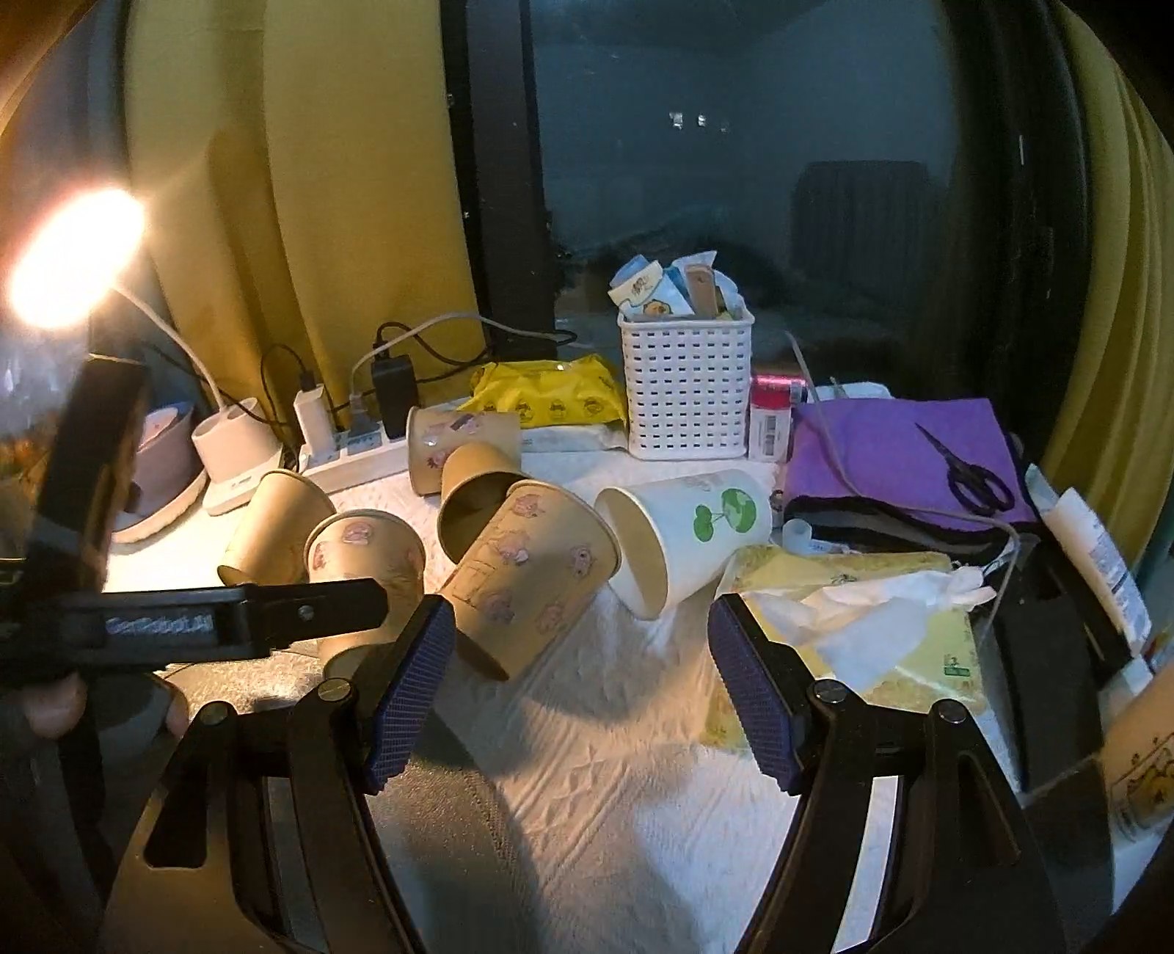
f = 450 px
Prompt: how wide would u say the white basket is
Don't use digits.
Response: four inches

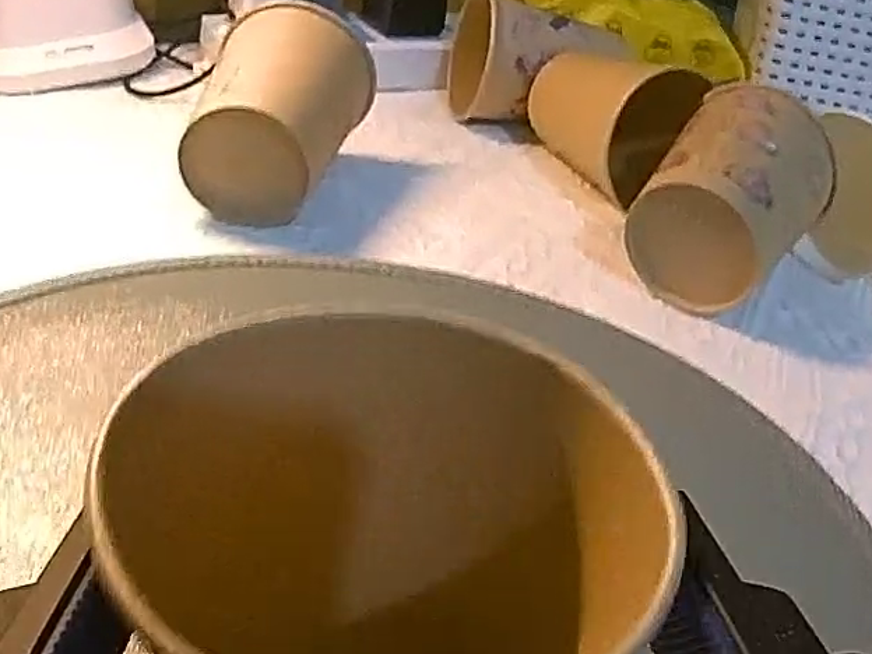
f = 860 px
Prompt: how wide would u say the tan paper cup at (x=287, y=95) is
Don't use digits.
Response: two inches

